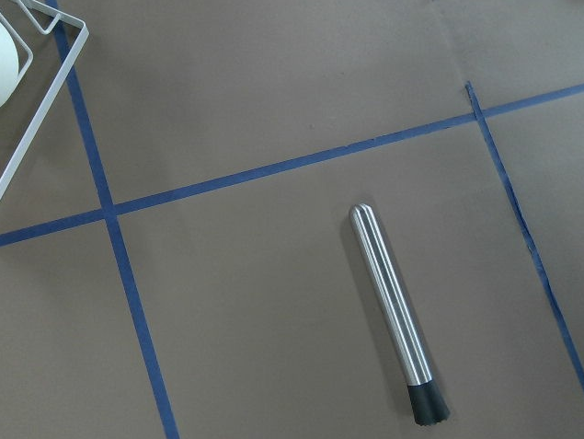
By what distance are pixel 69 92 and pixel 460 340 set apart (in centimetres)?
44.2

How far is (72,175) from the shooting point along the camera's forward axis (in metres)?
0.378

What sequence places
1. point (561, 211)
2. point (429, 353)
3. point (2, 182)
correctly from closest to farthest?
point (2, 182)
point (429, 353)
point (561, 211)

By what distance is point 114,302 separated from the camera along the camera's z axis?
1.199 feet

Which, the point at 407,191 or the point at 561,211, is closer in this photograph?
the point at 407,191

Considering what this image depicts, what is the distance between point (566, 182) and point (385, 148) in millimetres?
224

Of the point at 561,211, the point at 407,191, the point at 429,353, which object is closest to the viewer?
the point at 429,353

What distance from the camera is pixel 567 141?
50.5 cm

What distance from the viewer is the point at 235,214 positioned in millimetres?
402

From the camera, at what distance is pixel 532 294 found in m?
0.454

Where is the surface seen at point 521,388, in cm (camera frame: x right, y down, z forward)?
(23.3, 17.2, 43.1)

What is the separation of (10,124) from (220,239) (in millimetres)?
208

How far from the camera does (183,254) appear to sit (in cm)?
38.5

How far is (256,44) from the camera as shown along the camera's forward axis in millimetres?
440

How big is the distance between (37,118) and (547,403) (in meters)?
0.560

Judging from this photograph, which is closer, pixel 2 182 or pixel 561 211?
pixel 2 182

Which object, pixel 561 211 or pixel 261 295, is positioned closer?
pixel 261 295

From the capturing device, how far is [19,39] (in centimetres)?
35.7

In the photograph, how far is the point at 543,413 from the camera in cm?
43.1

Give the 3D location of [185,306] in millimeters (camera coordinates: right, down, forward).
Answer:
(-94, 76, 378)

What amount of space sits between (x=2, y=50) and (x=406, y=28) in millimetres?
394

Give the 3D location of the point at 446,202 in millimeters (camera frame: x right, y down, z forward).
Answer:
(164, -18, 453)

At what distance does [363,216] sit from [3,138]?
0.330m
